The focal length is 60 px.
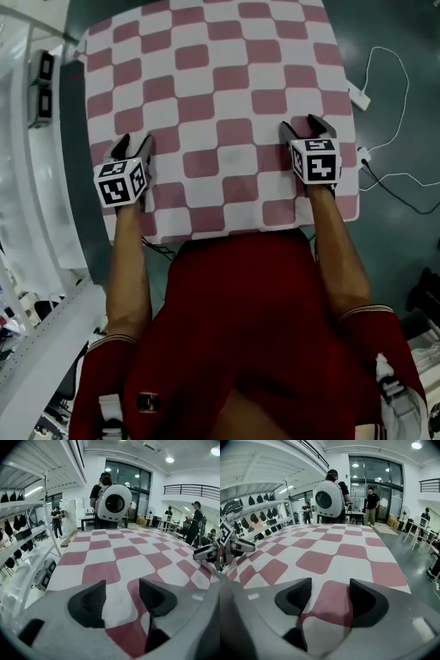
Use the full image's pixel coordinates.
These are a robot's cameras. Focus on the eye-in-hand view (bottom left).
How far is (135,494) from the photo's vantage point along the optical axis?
346.6 cm

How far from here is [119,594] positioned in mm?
105

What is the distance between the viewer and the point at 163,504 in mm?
3583

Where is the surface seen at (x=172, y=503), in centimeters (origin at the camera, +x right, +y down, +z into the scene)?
(509.9, -401.3, 319.4)

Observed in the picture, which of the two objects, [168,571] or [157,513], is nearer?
[168,571]

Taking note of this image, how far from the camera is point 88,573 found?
0.151 metres

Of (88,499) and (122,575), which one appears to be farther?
(88,499)

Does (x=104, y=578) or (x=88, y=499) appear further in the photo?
(x=88, y=499)

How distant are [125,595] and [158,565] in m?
0.125

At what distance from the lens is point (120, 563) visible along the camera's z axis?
0.571ft

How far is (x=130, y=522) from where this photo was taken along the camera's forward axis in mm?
4479

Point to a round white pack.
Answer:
(114, 502)

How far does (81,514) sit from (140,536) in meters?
3.911

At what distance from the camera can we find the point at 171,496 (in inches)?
98.95

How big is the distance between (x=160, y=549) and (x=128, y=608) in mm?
244

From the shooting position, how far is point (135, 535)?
13.70 inches

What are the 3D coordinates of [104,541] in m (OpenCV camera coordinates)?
(-0.024, -0.035, 0.286)

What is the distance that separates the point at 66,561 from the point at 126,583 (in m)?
0.186
